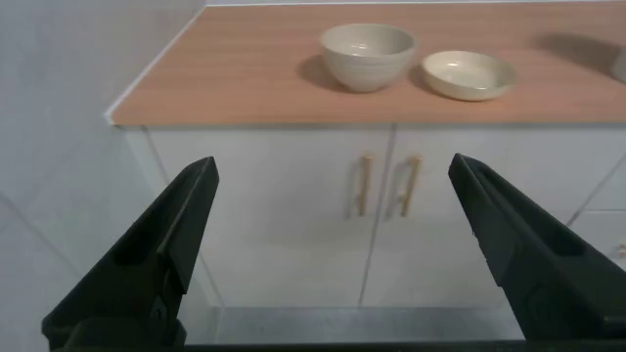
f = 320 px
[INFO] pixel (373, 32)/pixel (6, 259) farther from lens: pixel (373, 32)
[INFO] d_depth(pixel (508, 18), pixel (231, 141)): 32.4 cm
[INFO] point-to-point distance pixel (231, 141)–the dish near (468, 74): 40.2 cm
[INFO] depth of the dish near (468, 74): 52.7 cm
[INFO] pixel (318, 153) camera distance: 48.6 cm
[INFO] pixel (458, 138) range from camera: 48.1 cm
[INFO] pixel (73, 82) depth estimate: 36.2 cm
